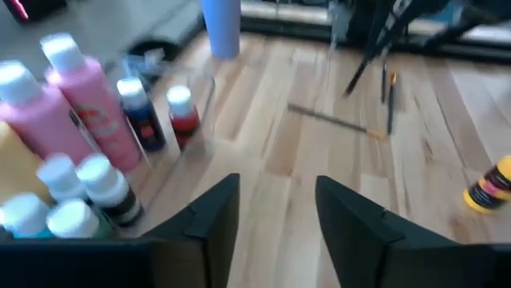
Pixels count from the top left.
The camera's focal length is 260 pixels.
1. Between the blue bottle seen at (136,101) and the yellow-orange bottle seen at (487,195), which would max() with key set to pixel x return, the yellow-orange bottle seen at (487,195) or the blue bottle seen at (136,101)?
the yellow-orange bottle
2. If the aim is to nudge the yellow bottle seen at (20,162) so it ends up nearer the yellow-orange bottle seen at (487,195), should the gripper contact the yellow bottle seen at (20,162) on its left or right side from the camera's perspective?
left
3. Seen from behind a backlit sign showing this photo, does the blue bottle seen at (136,101) appear to the left or right of the yellow bottle seen at (20,162)?
left
